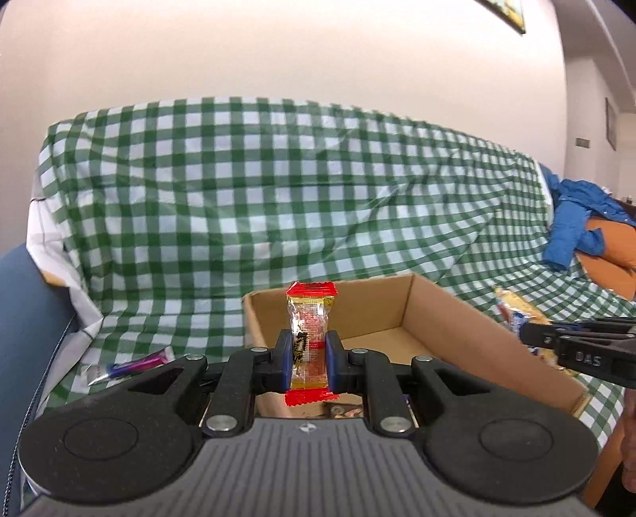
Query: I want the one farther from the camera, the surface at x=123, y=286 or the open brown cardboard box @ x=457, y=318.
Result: the surface at x=123, y=286
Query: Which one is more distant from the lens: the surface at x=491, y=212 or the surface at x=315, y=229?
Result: the surface at x=491, y=212
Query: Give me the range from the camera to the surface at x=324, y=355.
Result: approx. 146 millimetres
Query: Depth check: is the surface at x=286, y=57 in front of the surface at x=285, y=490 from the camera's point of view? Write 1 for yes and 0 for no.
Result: 0
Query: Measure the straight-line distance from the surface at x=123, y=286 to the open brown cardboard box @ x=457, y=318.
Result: approx. 611 millimetres
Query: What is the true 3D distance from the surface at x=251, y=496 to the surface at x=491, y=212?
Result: approx. 940 millimetres
